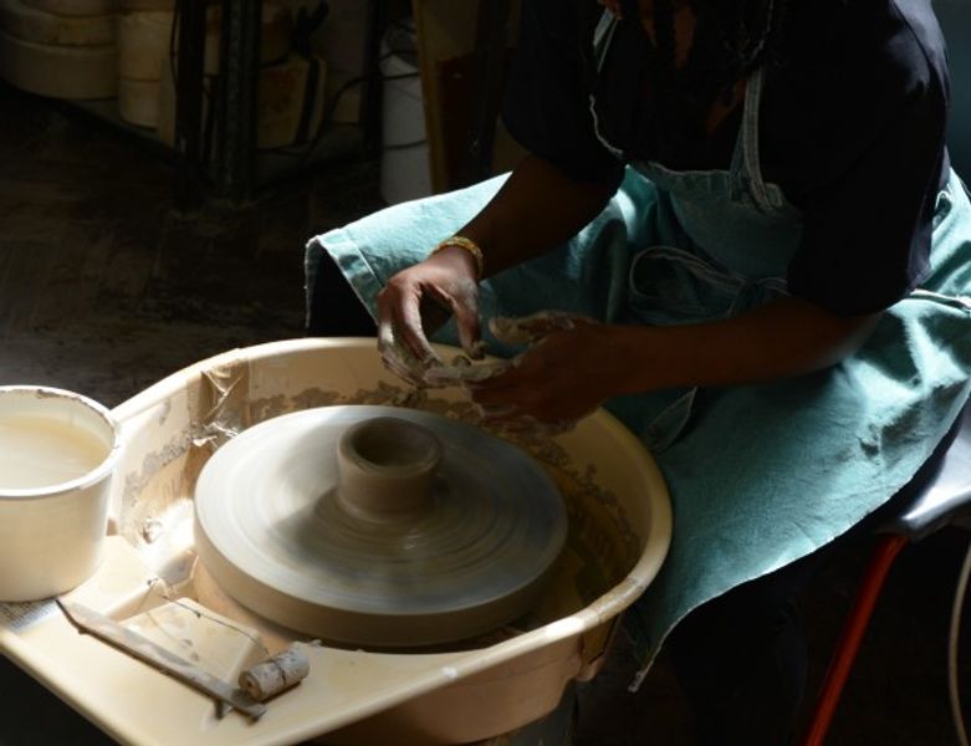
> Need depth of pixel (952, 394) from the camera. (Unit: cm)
179.6
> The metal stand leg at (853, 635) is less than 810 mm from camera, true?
No
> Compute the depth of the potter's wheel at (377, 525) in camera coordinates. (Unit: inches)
69.1
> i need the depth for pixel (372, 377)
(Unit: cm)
192.5
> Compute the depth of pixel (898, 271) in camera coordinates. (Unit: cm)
169.0
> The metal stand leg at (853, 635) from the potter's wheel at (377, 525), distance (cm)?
40.6
